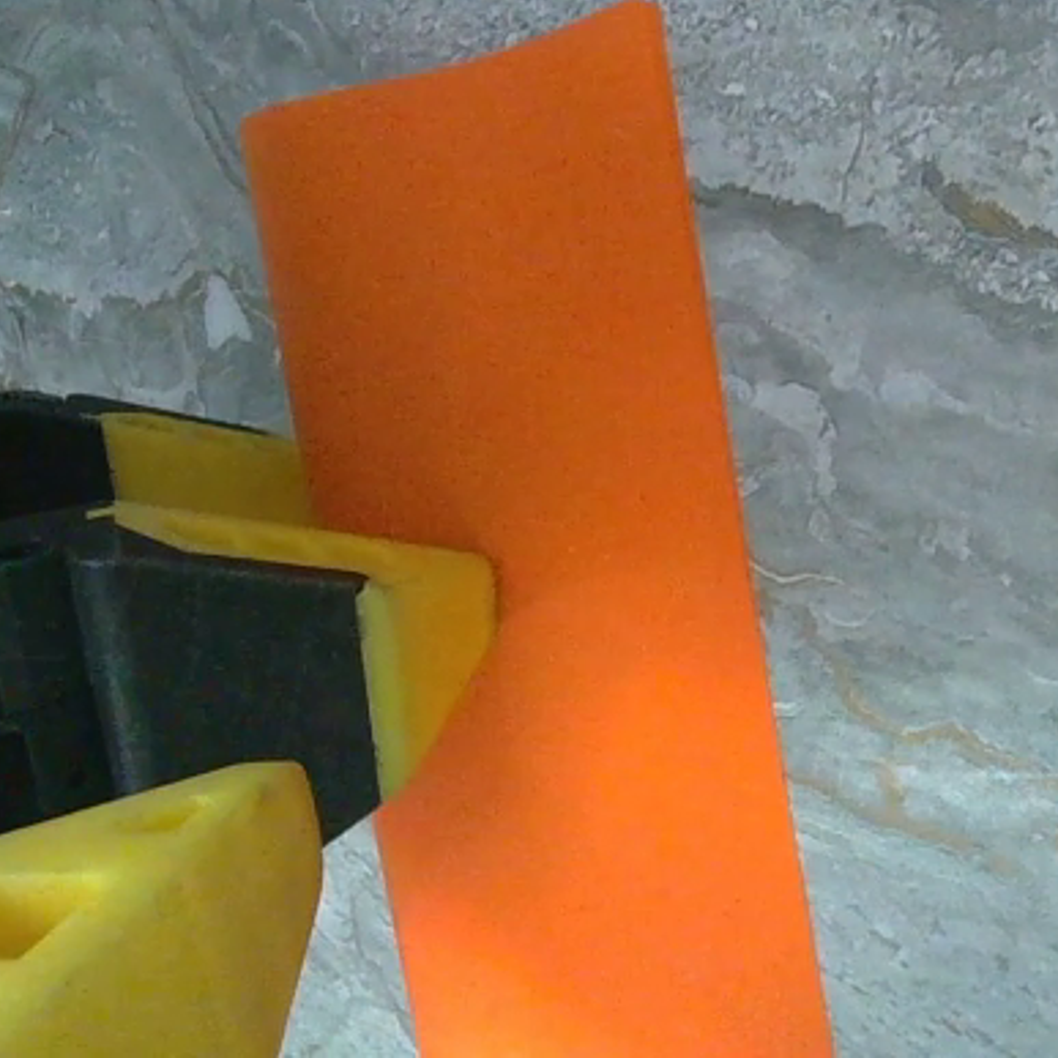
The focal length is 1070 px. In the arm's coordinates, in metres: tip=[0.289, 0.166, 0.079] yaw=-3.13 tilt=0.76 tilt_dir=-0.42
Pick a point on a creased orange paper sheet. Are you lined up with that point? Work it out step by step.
Creased orange paper sheet: at (479, 225)
Spot straight below the gripper: (1007, 609)
Error right in the image ≈ -0.094 m
Error up in the image ≈ 0.053 m
Image right, in the arm's axes = (cos(yaw), sin(yaw)) = (cos(-3.13), sin(-3.13)) = (-1.000, -0.012)
Image up, in the arm's axes = (-sin(yaw), cos(yaw)) = (0.012, -1.000)
Move = error right * image right + error up * image up = -0.094 * (-1.000, -0.012) + 0.053 * (0.012, -1.000) = (0.095, -0.052) m
Goal = tip + move = (0.289, 0.166) + (0.095, -0.052) = (0.384, 0.114) m
Distance to move = sqrt(0.095^2 + (-0.052)^2) = 0.108 m
Lined up (within 0.02 m)? 0.108 >= 0.02, so no
